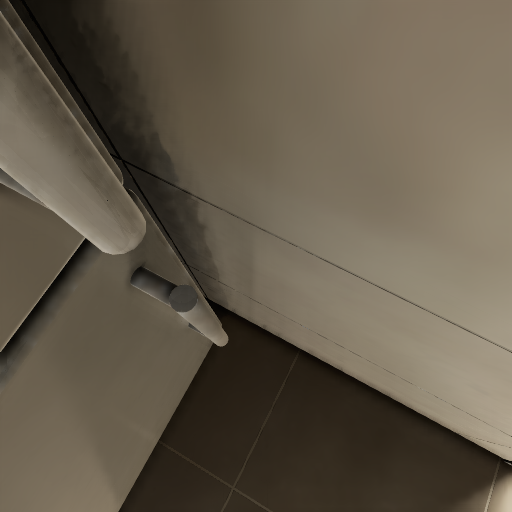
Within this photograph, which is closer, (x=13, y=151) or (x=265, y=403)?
(x=13, y=151)

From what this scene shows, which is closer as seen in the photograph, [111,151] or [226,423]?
[111,151]

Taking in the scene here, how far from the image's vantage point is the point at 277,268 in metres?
0.384

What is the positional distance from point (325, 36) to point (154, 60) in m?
0.097

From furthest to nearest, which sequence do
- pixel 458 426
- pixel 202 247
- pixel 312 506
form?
pixel 312 506 > pixel 458 426 > pixel 202 247

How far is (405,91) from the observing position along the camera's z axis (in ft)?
0.412

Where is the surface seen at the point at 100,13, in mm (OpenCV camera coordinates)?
(-74, -115, 169)

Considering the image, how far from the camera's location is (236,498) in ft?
2.496

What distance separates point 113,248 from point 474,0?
0.134m

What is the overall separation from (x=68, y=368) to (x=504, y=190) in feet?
0.943

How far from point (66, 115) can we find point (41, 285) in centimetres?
14.0

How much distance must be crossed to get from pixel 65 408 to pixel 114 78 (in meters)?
0.251

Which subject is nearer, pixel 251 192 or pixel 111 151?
pixel 251 192

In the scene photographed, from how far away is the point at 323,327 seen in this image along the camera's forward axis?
0.527 m

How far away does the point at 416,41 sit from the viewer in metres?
0.109

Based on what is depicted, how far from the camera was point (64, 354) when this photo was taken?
24.9 cm

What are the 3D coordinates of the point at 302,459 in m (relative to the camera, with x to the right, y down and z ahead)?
(0.102, 0.447, 0.784)

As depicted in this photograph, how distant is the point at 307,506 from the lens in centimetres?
75.5

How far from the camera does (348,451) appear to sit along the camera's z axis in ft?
2.587

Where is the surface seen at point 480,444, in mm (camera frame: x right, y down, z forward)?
(483, 406, 768)

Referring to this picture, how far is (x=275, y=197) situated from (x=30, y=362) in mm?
185

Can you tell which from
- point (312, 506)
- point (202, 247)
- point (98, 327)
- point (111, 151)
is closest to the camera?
point (98, 327)

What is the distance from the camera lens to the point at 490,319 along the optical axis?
9.59 inches
